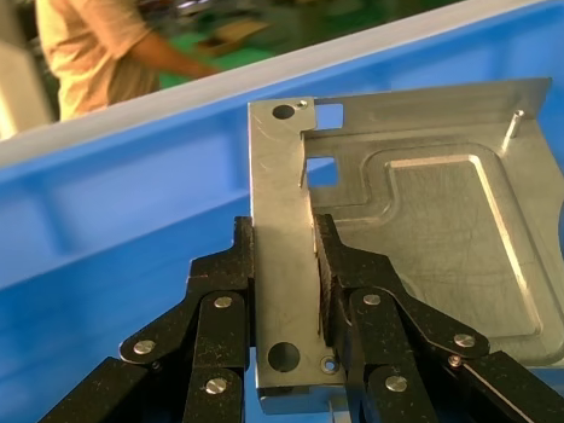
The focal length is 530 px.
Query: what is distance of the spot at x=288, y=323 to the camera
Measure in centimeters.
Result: 14.5
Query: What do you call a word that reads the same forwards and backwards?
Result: A word that reads the same both ways is called a palindrome.
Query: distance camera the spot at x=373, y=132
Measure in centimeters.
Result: 20.5
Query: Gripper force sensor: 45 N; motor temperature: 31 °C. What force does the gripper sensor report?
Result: 45 N
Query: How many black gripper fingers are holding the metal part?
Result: Two fingers
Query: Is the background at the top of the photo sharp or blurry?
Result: Blurry
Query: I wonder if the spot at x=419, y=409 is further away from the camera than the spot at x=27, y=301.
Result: No
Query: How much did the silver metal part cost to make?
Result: The photo can't show what the metal part cost to make.
